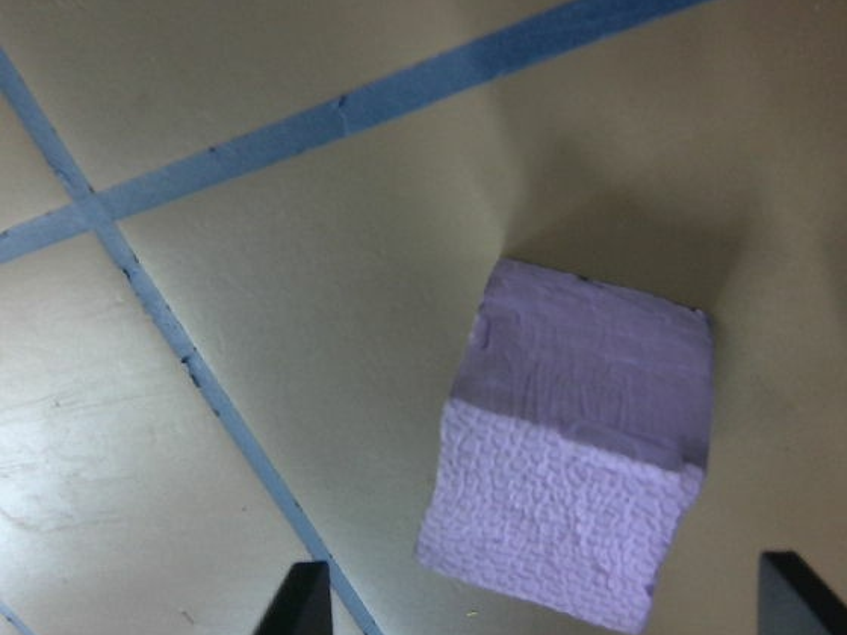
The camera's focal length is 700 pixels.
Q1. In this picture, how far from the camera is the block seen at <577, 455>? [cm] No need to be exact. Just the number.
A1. 14

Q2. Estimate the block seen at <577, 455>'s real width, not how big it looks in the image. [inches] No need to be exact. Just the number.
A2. 2

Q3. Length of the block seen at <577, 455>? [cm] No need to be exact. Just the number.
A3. 8

